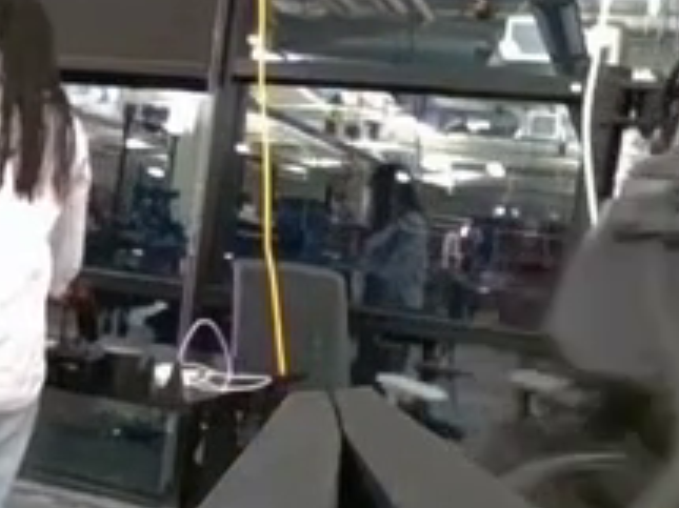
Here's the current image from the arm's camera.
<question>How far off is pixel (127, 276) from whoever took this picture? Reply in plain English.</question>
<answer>348 cm.</answer>
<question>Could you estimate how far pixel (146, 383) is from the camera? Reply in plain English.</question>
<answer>229 cm, roughly.</answer>
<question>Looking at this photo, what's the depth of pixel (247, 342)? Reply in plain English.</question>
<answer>That's 280 cm.</answer>
